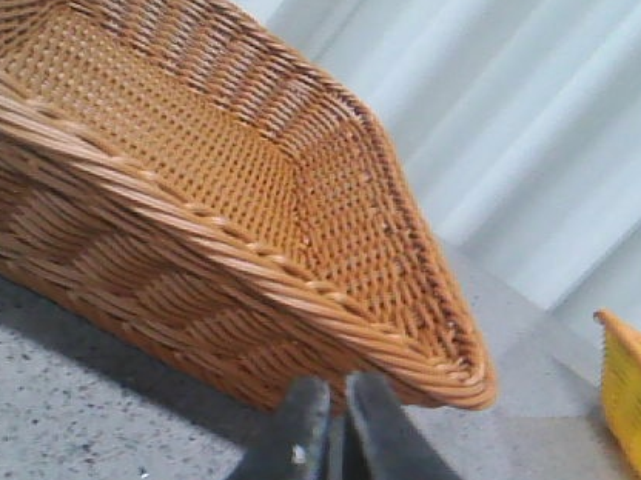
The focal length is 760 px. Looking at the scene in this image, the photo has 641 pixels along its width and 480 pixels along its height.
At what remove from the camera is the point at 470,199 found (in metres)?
0.720

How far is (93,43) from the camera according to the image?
1.411ft

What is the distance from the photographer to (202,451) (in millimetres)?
236

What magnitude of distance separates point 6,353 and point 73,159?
0.064 metres

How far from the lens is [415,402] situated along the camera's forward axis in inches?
9.62

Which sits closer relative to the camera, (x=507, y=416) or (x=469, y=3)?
(x=507, y=416)

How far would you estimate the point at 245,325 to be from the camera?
231 millimetres

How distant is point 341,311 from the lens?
0.704ft

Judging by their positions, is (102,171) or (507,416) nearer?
(102,171)

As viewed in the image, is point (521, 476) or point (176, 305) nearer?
point (176, 305)

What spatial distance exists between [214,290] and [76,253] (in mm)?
42

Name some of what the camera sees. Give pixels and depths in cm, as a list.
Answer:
- brown basket [150, 188]: 19.2 cm

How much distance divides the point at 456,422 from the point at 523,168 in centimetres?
38.1

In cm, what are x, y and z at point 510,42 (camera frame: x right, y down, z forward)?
(17.3, -18.0, 69.3)

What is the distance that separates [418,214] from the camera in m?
0.376

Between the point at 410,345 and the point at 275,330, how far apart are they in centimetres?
4.2

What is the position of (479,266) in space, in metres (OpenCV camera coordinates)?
(0.153, 0.026, 0.727)

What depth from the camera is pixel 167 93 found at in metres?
0.444
